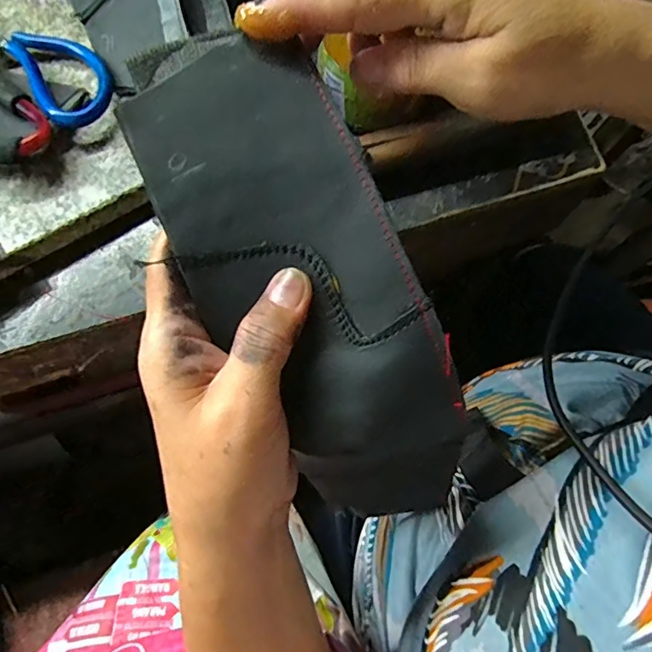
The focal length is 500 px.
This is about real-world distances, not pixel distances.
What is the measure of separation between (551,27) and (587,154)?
0.597 ft

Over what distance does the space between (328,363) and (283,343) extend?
0.023 metres

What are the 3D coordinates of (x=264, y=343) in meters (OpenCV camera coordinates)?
(-0.022, 0.006, 0.175)

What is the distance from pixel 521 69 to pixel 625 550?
0.674ft

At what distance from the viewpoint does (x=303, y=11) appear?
183 mm

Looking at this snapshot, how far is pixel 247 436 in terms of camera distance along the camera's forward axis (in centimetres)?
17.0

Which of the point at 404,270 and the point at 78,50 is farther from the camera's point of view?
the point at 78,50

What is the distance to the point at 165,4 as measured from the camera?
32.5cm

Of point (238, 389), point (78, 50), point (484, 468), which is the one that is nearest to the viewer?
point (238, 389)

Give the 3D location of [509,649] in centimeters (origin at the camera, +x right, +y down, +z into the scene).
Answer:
(7.7, 13.5, 20.7)

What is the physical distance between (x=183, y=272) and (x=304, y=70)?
93 millimetres

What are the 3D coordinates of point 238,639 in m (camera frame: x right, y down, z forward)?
(-0.036, 0.127, 0.202)

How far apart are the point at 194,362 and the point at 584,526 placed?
0.640 feet

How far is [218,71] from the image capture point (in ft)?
0.631

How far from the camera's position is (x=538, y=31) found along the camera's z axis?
178 millimetres

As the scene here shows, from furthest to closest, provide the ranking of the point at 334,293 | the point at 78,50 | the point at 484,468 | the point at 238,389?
1. the point at 78,50
2. the point at 484,468
3. the point at 334,293
4. the point at 238,389

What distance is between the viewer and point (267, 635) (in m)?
0.214

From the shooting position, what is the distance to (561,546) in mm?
230

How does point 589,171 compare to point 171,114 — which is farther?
point 589,171

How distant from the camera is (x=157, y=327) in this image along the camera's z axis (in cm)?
18.2

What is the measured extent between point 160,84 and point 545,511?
0.847ft

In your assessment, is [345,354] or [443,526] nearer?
[345,354]

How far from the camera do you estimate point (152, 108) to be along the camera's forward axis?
0.184 metres
